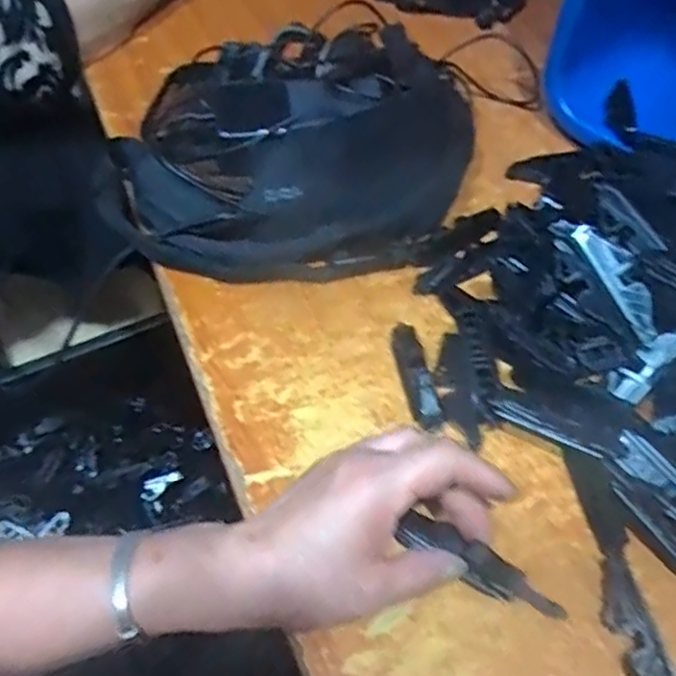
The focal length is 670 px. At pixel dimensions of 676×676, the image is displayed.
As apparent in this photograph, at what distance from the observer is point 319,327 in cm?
45.3

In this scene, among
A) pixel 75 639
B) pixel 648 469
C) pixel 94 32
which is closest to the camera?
pixel 75 639

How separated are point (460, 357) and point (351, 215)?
131mm

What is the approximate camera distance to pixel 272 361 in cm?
43.6

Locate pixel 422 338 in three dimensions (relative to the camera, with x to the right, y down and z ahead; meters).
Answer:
(0.056, 0.000, 0.447)

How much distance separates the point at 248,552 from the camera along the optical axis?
30.7cm

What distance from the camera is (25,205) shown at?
2.492ft

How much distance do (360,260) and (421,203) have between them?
60mm

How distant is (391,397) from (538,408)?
0.090m

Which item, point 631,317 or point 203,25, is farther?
point 203,25

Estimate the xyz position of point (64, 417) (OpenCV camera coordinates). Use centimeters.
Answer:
(-33.6, 9.7, 82.8)

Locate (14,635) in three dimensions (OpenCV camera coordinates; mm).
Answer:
(-143, 132, 299)

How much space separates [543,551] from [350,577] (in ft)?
0.404

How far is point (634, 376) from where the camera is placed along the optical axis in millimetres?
404

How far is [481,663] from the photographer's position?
335mm

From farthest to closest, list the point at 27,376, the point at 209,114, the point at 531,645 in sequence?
the point at 27,376 → the point at 209,114 → the point at 531,645

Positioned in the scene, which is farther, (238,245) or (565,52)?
(565,52)

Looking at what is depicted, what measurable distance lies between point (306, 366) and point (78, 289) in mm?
579

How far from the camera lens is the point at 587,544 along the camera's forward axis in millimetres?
372

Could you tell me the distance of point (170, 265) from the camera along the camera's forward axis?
0.479 metres

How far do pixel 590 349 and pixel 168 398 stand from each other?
609mm

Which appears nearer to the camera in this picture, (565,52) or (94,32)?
(565,52)

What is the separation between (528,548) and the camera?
0.369 meters
